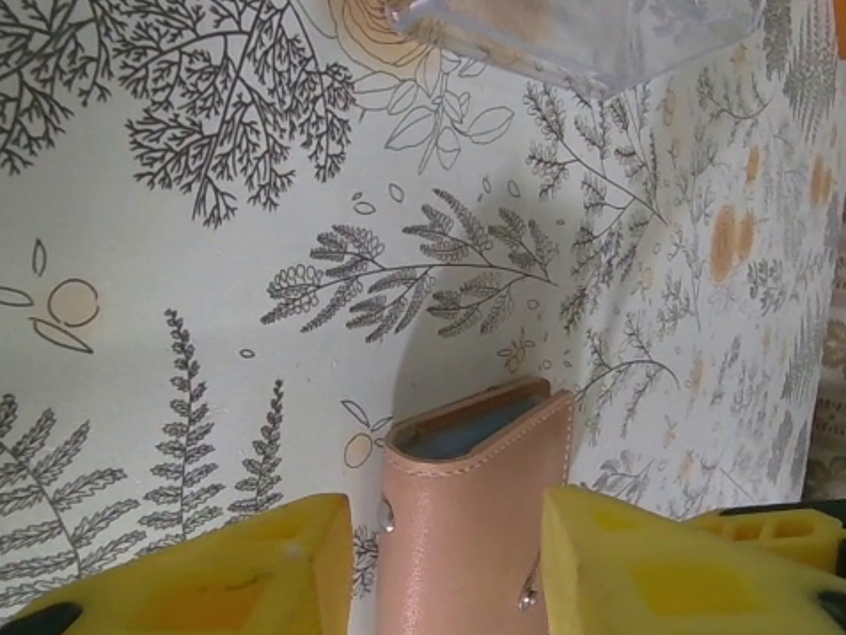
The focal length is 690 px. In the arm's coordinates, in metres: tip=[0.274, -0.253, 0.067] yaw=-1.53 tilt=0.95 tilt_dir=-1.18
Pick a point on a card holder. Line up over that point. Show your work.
Card holder: pixel (465, 556)
Where the gripper would land: (218, 434)
Offset right in the image ≈ 0.049 m
Offset up in the image ≈ -0.041 m
Image right, in the arm's axes = (cos(yaw), sin(yaw)) = (cos(-1.53), sin(-1.53)) = (0.041, -0.999)
Image up, in the arm's axes = (-sin(yaw), cos(yaw)) = (0.999, 0.041)
Move = offset right * image right + offset up * image up = 0.049 * (0.041, -0.999) + (-0.041) * (0.999, 0.041) = (-0.039, -0.051) m
Target = tip + move = (0.274, -0.253) + (-0.039, -0.051) = (0.235, -0.304) m
Length of the move = sqrt((-0.039)^2 + (-0.051)^2) = 0.064 m
Lined up already (within 0.02 m)? 0.064 >= 0.02, so no
